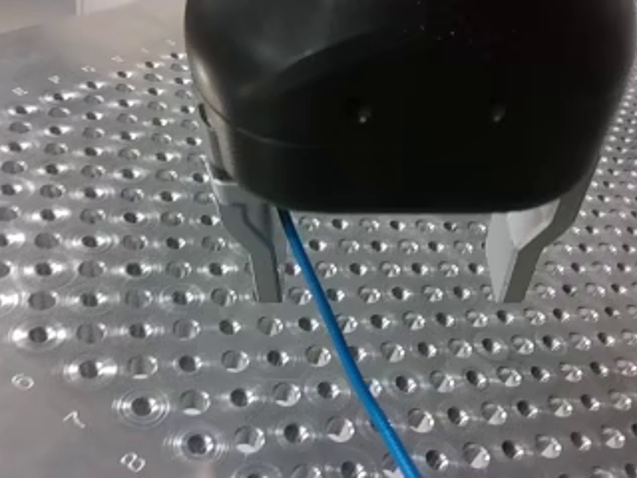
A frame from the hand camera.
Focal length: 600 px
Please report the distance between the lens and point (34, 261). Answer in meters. Around 0.208 m.
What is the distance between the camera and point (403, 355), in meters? Around 0.215 m.
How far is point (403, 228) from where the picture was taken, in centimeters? Around 27.4 cm.
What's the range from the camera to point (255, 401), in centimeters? Around 18.6 cm.
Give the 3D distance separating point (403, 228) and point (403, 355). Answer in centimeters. Around 7.6 cm.
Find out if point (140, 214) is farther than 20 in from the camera Nope.
